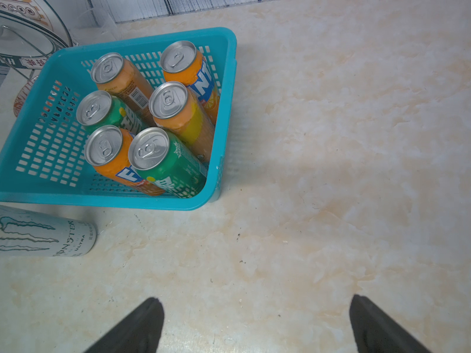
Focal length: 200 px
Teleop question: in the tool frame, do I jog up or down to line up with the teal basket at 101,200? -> down
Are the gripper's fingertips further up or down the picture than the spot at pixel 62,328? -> up
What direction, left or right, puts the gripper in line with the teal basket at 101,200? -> left
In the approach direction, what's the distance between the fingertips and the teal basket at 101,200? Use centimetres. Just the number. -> 14.5
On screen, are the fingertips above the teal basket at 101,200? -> no
